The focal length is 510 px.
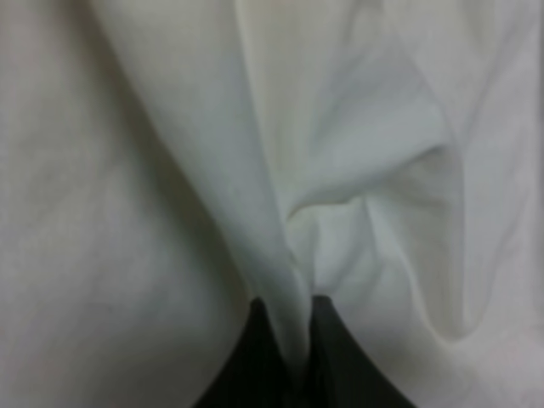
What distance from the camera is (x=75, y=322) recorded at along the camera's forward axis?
0.103 meters

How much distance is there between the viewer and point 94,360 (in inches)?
4.10

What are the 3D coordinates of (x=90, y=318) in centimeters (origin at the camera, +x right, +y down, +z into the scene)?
(-3.7, 2.3, 10.5)

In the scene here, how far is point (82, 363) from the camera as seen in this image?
100mm

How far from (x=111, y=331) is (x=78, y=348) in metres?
0.015

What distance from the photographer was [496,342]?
106mm

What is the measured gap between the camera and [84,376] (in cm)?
10.0

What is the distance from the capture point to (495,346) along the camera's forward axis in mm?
107

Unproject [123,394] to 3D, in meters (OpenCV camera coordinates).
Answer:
(-0.033, 0.042, 0.117)

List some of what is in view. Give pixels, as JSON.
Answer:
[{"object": "shirt", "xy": [280, 213]}]

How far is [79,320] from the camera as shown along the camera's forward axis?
4.07 inches

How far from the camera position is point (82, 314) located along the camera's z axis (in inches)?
4.14
